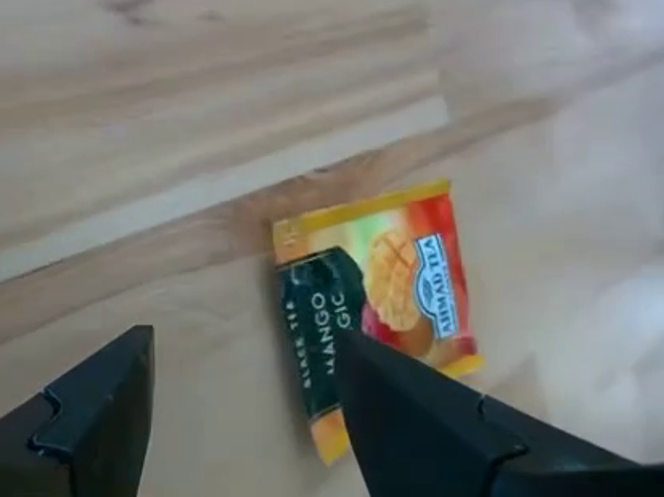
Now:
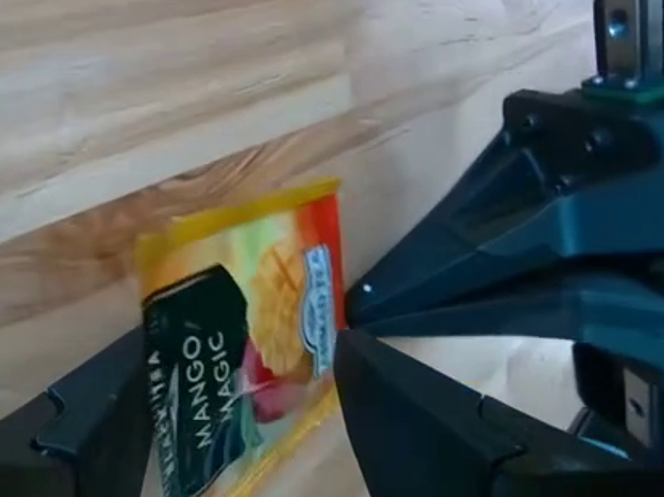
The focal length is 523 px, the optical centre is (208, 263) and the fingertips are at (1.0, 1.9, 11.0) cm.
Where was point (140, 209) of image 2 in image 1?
[293, 192]
